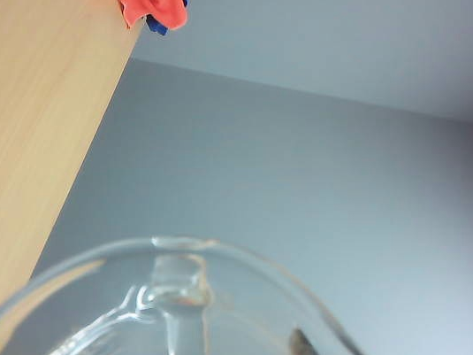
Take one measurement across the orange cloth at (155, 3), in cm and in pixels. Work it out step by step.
True size ≈ 12.0 cm
Edge pixels: (121, 3), (182, 3)
Apparent size = 182 - 121 = 61 px
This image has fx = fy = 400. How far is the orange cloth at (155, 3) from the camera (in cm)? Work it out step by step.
Depth = focal length · true size / apparent size = 400 · 12.0 / 61 = 78.7 cm
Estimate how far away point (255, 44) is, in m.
2.210
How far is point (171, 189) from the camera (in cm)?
197.8
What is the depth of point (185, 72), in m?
2.441
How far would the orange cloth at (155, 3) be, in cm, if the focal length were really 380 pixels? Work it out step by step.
Depth = focal length · true size / apparent size = 380 · 12.0 / 61 = 74.8 cm
